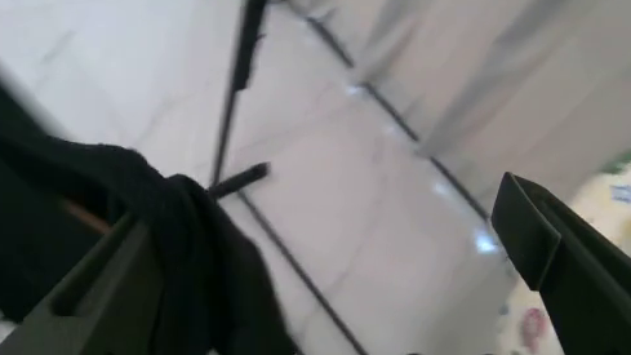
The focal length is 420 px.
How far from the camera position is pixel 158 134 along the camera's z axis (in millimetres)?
1333

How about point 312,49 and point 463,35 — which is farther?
point 312,49

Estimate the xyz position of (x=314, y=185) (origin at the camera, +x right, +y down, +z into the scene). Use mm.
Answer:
(-5, 27, 1419)

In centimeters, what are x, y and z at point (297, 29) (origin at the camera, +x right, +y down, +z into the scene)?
(-7.9, -63.5, 182.3)

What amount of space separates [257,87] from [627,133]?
45.84 inches

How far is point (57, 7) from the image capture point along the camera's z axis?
148.5cm

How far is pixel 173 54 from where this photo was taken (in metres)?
1.534

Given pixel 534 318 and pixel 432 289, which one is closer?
pixel 534 318

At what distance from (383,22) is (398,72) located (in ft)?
0.662

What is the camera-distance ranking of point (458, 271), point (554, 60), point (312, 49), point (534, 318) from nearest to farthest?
point (534, 318) < point (554, 60) < point (458, 271) < point (312, 49)

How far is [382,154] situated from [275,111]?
429 mm

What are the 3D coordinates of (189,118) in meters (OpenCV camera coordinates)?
(-0.423, -0.198, 1.404)

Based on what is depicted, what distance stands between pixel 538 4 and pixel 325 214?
853 millimetres

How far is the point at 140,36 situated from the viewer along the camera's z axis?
1528 mm

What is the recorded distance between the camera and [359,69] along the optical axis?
1.687 metres

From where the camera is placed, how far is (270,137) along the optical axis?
4.828 feet

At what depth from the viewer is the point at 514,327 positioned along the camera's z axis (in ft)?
1.707

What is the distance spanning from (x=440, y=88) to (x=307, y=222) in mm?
699

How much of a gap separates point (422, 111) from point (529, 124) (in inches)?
15.83

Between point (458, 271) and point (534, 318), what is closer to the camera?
point (534, 318)

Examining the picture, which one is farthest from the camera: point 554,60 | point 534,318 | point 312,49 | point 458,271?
point 312,49

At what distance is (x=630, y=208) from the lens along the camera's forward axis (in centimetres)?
51.0

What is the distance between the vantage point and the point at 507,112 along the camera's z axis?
1.383 meters
